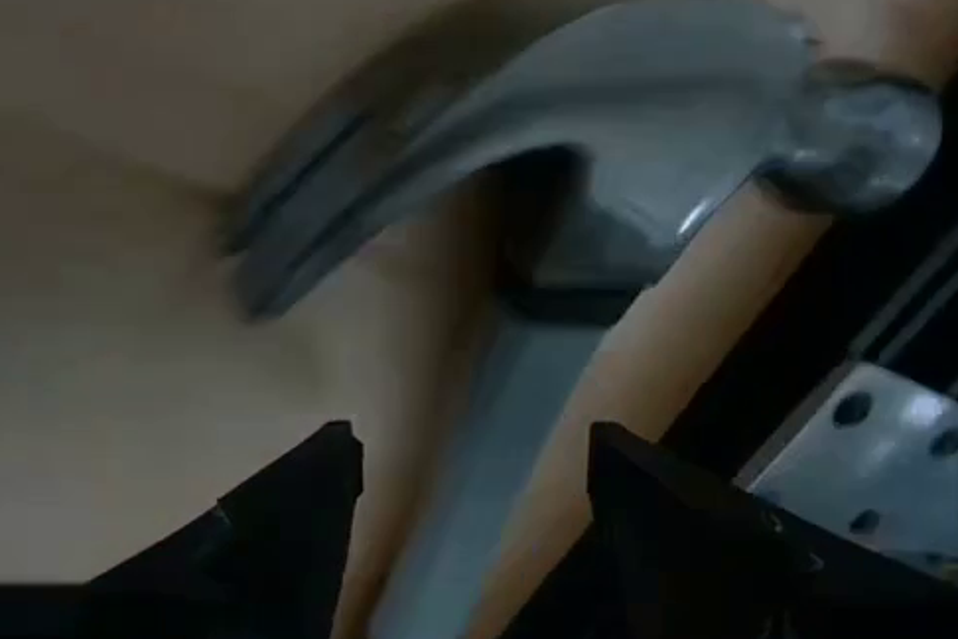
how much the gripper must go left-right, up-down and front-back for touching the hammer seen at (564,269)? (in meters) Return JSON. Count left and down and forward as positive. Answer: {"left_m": -0.011, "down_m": -0.032, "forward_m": -0.007}
